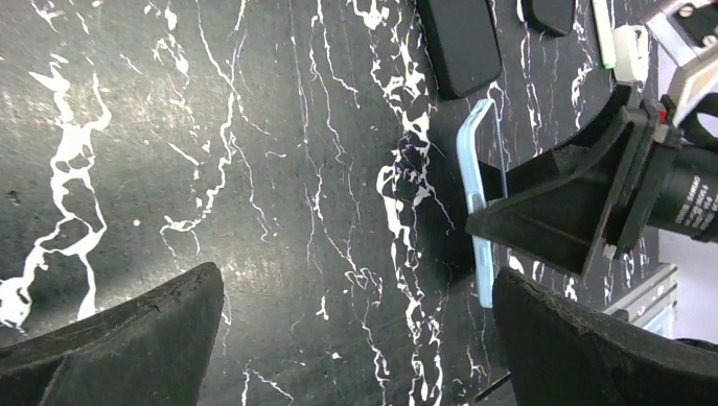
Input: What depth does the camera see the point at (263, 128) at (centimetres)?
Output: 25.8 cm
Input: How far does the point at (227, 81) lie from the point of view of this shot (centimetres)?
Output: 24.4 cm
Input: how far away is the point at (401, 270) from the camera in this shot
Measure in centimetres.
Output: 33.0 cm
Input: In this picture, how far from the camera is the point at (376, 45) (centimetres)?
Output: 30.8 cm
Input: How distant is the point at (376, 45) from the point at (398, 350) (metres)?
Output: 0.218 m
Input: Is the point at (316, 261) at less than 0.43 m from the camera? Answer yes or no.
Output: yes
